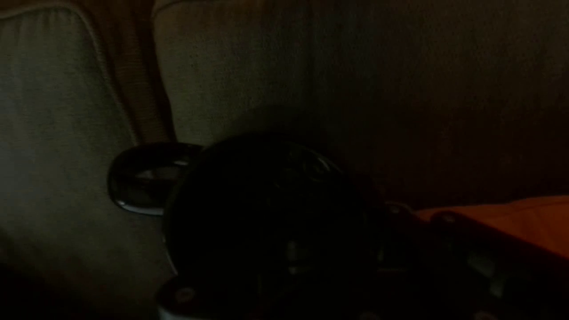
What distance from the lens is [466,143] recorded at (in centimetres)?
24.3

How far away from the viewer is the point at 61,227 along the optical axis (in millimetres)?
376

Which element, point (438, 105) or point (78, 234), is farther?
point (78, 234)

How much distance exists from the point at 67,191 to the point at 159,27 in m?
0.20

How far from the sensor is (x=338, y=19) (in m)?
0.24

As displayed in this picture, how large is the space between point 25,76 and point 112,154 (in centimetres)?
10.3

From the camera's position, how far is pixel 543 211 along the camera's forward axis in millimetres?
204

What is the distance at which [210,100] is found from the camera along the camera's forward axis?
29.1 cm

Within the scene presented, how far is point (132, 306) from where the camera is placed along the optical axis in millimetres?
404

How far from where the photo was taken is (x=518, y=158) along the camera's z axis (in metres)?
0.24

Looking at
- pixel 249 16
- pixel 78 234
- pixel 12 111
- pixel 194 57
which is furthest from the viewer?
pixel 78 234

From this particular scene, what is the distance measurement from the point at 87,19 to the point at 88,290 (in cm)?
32.5

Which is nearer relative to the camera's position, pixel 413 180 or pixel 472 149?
pixel 472 149

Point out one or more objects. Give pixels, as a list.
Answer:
- black mug (240, 191)

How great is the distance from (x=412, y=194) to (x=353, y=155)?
0.06 metres

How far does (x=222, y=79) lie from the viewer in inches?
11.01

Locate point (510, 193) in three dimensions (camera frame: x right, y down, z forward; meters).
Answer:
(0.168, 0.024, 0.246)

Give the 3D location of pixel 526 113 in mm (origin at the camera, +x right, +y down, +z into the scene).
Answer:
(164, -33, 224)
